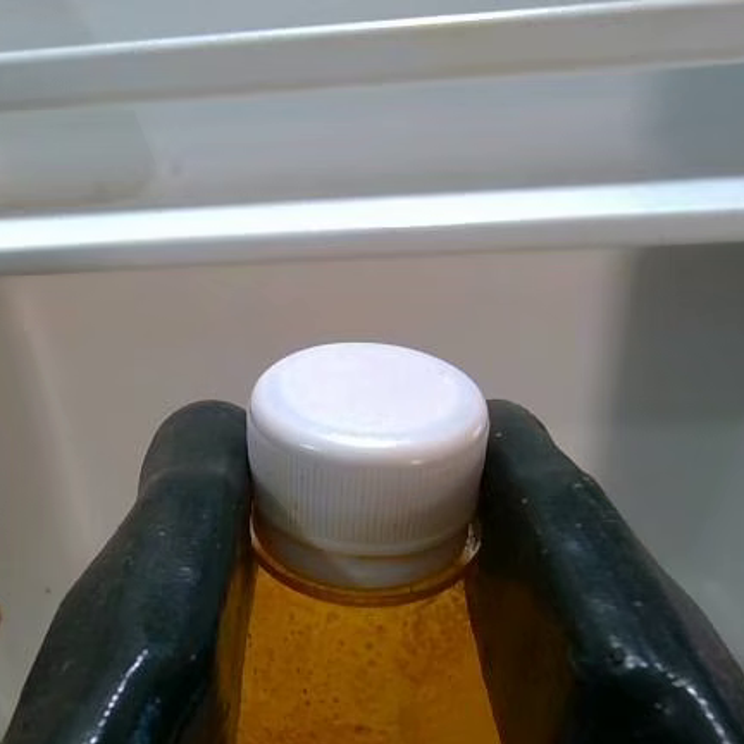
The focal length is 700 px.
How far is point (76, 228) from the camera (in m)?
0.201
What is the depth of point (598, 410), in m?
0.272
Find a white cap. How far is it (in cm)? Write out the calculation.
Position in the image: (367, 431)
Edge pixels: (248, 450), (484, 450)
Span in pixels = 484 - 248 = 236 px
Actual span ≈ 2.6 cm
Depth = focal length × actual span / span in pixels = 700 × 2.6 / 236 = 7.7 cm
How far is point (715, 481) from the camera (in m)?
0.279
